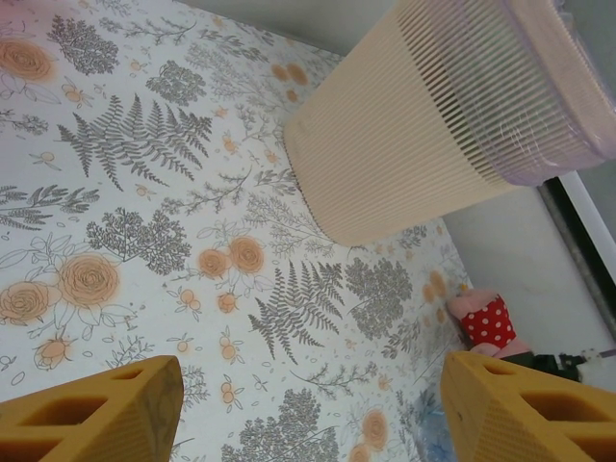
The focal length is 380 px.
lens-to-spot at (57, 178) distance - 11.6 in
viewer distance to the spot at (139, 274) - 12.2 in
lens-to-spot at (528, 184) distance - 14.0 in
